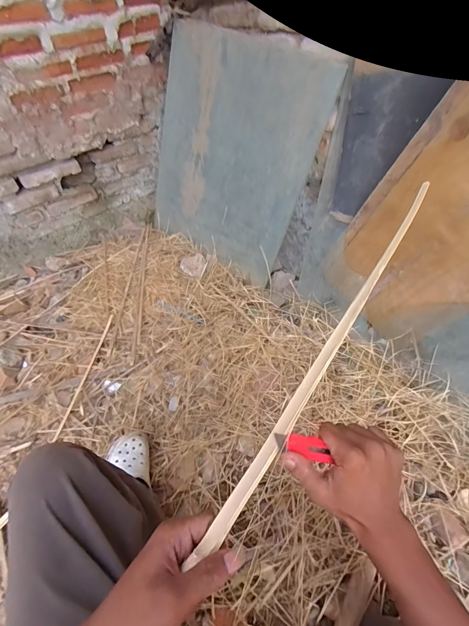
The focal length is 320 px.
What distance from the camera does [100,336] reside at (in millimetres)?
1122

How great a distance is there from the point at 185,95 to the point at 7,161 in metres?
0.675

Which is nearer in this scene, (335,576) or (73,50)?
(335,576)

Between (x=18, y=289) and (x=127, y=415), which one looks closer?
(x=127, y=415)

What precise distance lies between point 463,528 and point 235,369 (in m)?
0.656

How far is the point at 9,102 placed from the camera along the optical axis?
107.0 cm

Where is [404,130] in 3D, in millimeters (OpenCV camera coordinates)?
(406, -435, 776)

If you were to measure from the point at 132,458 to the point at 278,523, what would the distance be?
15.29 inches

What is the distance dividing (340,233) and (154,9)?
1061 millimetres

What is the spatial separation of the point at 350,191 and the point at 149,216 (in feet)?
3.227

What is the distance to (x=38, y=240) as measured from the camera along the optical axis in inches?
52.31

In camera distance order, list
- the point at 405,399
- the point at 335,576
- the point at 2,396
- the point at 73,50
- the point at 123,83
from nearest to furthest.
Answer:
the point at 335,576 < the point at 405,399 < the point at 2,396 < the point at 73,50 < the point at 123,83

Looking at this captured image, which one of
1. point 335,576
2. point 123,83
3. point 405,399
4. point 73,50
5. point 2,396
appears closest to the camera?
point 335,576

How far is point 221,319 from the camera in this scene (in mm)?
1152

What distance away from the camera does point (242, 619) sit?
0.661 metres

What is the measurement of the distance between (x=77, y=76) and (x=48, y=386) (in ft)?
3.486

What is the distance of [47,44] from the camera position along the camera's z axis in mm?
1049

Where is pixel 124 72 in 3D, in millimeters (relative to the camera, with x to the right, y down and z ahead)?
(-417, -915, 1236)

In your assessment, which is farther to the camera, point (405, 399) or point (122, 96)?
point (122, 96)

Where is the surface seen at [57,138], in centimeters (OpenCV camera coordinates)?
(-65.6, -64.8, 120.3)

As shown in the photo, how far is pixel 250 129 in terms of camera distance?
3.542ft

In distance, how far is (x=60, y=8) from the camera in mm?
1022

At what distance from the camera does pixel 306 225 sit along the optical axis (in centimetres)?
117.4
